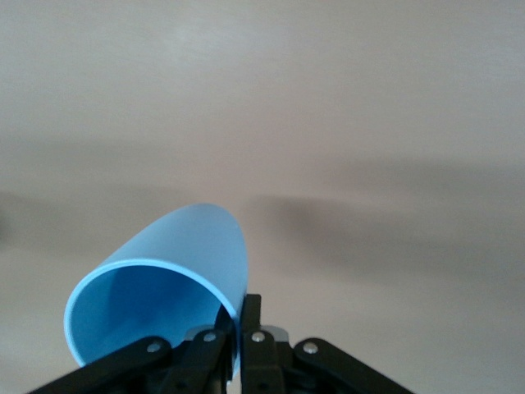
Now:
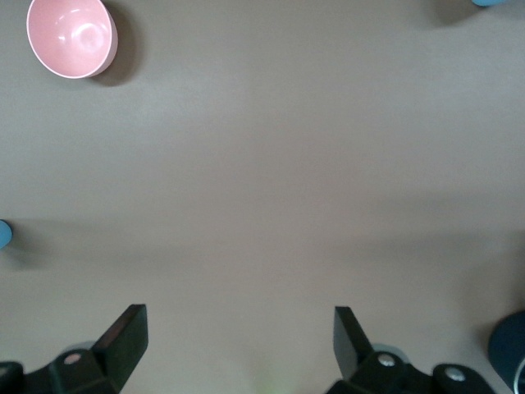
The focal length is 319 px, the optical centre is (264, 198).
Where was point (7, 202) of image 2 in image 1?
out of view
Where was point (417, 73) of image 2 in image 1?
out of view
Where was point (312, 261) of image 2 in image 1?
[418, 314]
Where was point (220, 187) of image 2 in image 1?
[291, 181]
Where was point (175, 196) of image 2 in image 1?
[214, 185]
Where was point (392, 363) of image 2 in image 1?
on the gripper
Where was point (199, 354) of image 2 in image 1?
out of view
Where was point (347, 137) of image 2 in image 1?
out of view
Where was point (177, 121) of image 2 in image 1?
[234, 57]
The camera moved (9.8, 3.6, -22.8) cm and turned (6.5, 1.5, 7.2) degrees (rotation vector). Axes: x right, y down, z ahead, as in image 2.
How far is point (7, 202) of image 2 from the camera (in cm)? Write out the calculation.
In image 1: out of view, so can't triangulate
Depth by eye ≈ 60.6 cm
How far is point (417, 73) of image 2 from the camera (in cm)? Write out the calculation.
In image 1: out of view, so can't triangulate
Depth by eye ≈ 49.8 cm
